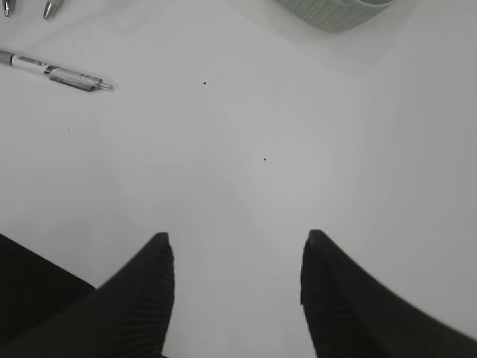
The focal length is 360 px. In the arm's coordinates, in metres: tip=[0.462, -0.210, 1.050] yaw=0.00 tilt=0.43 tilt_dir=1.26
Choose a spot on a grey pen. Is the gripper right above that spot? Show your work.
Grey pen: pixel (85, 82)
Spot straight below the gripper: (195, 185)
Error right in the picture ≈ -0.109 m
Error up in the picture ≈ 0.105 m
Picture right, in the arm's axes = (cos(yaw), sin(yaw)) = (cos(0.00), sin(0.00)) = (1.000, 0.000)
Picture up, in the arm's axes = (-sin(yaw), cos(yaw)) = (0.000, 1.000)
Move = error right × picture right + error up × picture up = -0.109 × (1.000, 0.000) + 0.105 × (0.000, 1.000) = (-0.109, 0.105) m
New position = tip + move = (0.462, -0.210) + (-0.109, 0.105) = (0.353, -0.105) m
Distance to move = √((-0.109)² + 0.105²) = 0.151 m
Lined up (within 0.02 m)? 0.151 ≥ 0.02, so no
